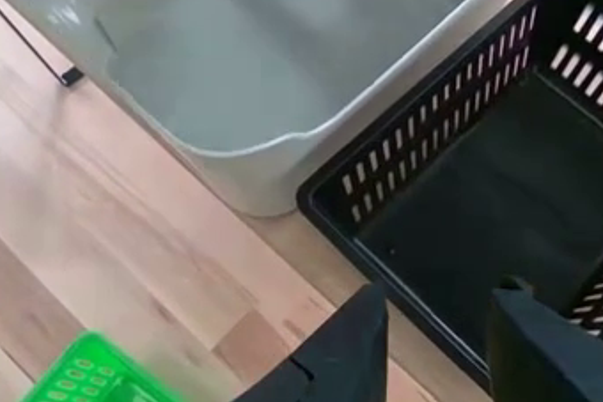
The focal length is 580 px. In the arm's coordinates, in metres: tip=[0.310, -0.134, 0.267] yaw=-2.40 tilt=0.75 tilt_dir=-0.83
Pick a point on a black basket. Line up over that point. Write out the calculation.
Black basket: at (554, 169)
Going straight down, the gripper lands at: (408, 382)
Error right in the picture ≈ 0.065 m
Error up in the picture ≈ 0.091 m
Picture right, in the arm's axes = (cos(yaw), sin(yaw)) = (cos(-2.40), sin(-2.40)) = (-0.737, -0.675)
Picture up, in the arm's axes = (-sin(yaw), cos(yaw)) = (0.675, -0.737)
Move = error right × picture right + error up × picture up = 0.065 × (-0.737, -0.675) + 0.091 × (0.675, -0.737) = (0.014, -0.111) m
New position = tip + move = (0.310, -0.134) + (0.014, -0.111) = (0.324, -0.245) m
Distance to move = √(0.014² + (-0.111)²) = 0.112 m
Lined up before moving (within 0.02 m)? 0.112 ≥ 0.02, so no
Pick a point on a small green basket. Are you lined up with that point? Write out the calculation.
Small green basket: at (96, 392)
Going straight down, the gripper lands at: (408, 382)
Error right in the picture ≈ -0.186 m
Error up in the picture ≈ 0.005 m
Picture right, in the arm's axes = (cos(yaw), sin(yaw)) = (cos(-2.40), sin(-2.40)) = (-0.737, -0.675)
Picture up, in the arm's axes = (-sin(yaw), cos(yaw)) = (0.675, -0.737)
Move = error right × picture right + error up × picture up = -0.186 × (-0.737, -0.675) + 0.005 × (0.675, -0.737) = (0.140, 0.122) m
New position = tip + move = (0.310, -0.134) + (0.140, 0.122) = (0.450, -0.012) m
Distance to move = √(0.140² + 0.122²) = 0.186 m
Lined up (within 0.02 m)? 0.186 ≥ 0.02, so no
